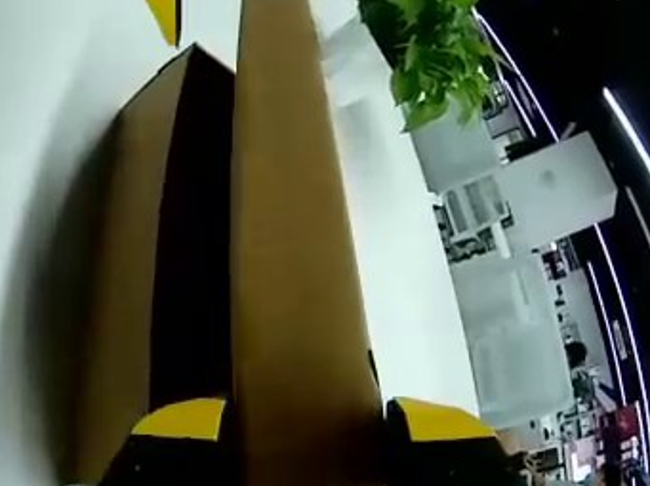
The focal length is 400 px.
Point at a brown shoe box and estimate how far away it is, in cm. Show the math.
Location: (275, 328)
Edge pixels: (231, 305), (363, 295)
Apparent span = sqrt((363 - 231)^2 + (305 - 295)^2) = 132 px
Physical span ≈ 3.9 cm
Distance from the camera = focal length * physical span / apparent span = 400 * 3.9 / 132 = 11.8 cm
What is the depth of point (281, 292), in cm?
11.8
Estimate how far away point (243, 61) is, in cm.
17.9
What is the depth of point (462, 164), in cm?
168.9
